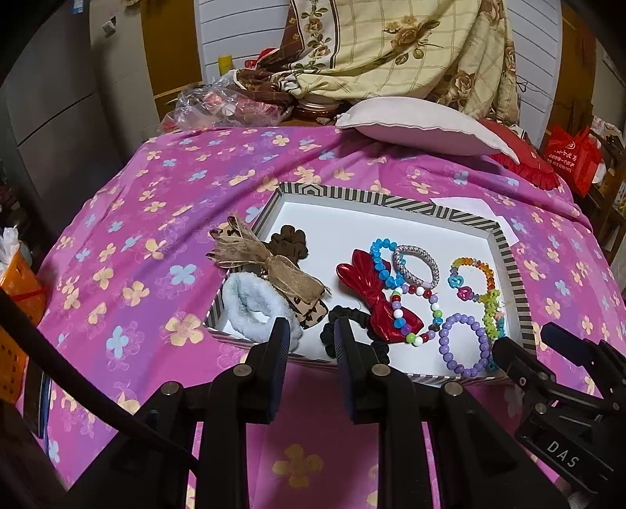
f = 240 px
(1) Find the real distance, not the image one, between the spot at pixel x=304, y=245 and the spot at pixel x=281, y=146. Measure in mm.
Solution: 326
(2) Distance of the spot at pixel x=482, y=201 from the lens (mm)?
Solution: 373
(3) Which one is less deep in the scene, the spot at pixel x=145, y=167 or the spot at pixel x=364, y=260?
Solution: spot at pixel x=364, y=260
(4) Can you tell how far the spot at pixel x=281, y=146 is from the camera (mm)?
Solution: 491
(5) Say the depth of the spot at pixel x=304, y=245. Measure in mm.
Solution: 279
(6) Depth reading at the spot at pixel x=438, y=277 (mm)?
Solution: 260
